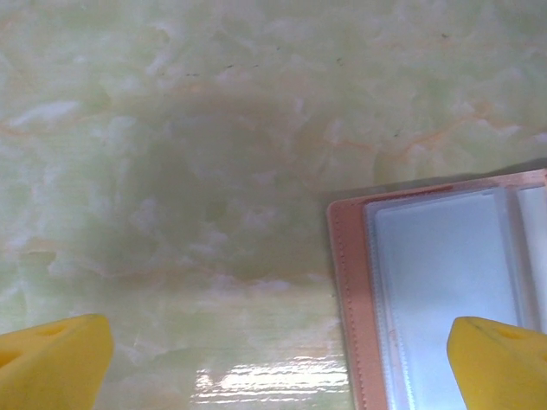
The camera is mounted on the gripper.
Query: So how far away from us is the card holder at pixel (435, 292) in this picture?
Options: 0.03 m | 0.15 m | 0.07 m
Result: 0.15 m
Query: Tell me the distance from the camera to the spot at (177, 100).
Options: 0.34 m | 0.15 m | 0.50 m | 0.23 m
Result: 0.15 m
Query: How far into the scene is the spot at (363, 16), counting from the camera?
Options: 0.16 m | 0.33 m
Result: 0.16 m
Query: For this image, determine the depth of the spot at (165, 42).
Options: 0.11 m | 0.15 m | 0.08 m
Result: 0.15 m
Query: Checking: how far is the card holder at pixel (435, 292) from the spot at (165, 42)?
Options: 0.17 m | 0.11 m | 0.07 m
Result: 0.17 m
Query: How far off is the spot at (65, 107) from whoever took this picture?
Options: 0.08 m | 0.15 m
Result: 0.15 m
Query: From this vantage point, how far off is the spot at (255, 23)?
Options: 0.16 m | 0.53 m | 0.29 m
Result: 0.16 m
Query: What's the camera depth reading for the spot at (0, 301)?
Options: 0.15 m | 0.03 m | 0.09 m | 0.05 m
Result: 0.15 m
